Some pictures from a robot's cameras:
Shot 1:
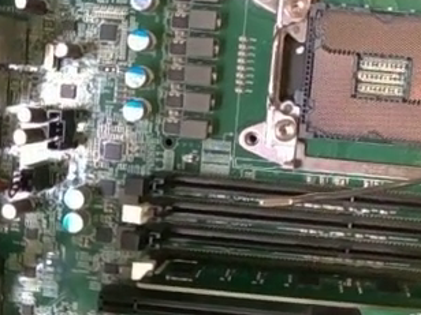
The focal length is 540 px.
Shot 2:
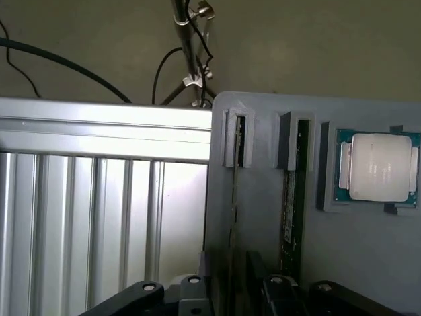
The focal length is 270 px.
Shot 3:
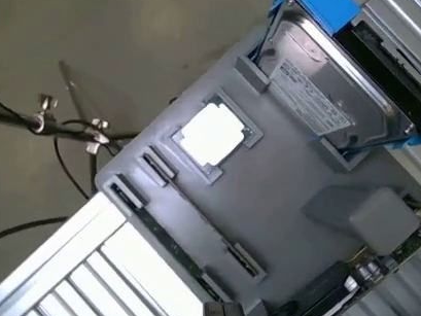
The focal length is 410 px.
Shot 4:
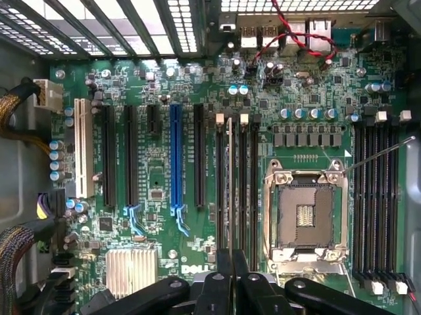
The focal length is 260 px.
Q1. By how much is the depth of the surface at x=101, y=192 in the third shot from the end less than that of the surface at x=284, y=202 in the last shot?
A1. 0.052 m

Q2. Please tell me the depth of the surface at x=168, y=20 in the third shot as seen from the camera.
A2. ~1.226 m

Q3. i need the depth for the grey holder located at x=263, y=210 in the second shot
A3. ~0.177 m

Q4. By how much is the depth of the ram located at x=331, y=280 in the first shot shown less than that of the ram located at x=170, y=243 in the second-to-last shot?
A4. 0.137 m

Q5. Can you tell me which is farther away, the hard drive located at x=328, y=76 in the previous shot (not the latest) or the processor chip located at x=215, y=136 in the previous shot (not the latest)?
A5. the processor chip

